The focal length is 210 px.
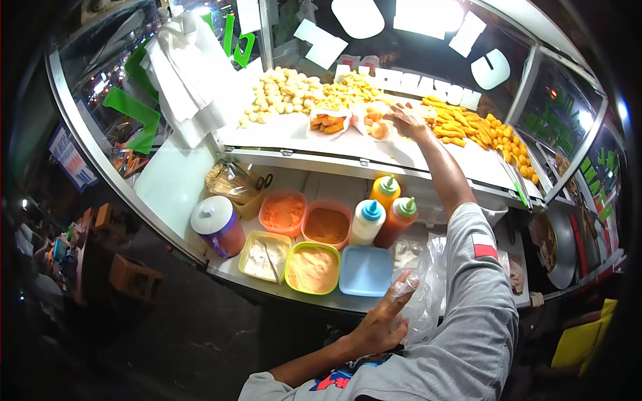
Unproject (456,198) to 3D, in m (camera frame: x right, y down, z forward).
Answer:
(0.239, -0.008, 0.300)

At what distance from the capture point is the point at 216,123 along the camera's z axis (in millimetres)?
443

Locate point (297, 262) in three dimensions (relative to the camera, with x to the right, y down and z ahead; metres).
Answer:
(-0.058, 0.157, 0.525)

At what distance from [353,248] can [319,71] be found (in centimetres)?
83.0

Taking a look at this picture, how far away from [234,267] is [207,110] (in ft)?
1.449

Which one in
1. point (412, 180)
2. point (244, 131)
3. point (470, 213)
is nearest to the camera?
point (470, 213)

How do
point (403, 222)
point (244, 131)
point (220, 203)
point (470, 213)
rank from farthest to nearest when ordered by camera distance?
point (244, 131) > point (220, 203) > point (403, 222) > point (470, 213)

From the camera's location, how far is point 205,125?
16.61 inches

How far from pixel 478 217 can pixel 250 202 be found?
0.572m

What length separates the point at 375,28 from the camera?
0.533m

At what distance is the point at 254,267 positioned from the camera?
20.86 inches

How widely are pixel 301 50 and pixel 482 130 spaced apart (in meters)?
1.133

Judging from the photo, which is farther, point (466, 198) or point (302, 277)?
point (302, 277)

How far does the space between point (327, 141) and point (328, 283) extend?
0.381m

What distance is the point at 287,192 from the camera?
0.716 m

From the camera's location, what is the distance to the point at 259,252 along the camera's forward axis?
54.9cm

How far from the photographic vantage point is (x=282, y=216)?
1.933ft

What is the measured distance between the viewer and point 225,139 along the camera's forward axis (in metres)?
0.582

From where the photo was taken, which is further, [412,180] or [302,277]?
[412,180]

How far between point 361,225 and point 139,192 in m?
0.487

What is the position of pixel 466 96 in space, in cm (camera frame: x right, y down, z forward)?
(66.4, -47.8, 65.0)

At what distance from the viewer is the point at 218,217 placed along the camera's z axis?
47.2cm
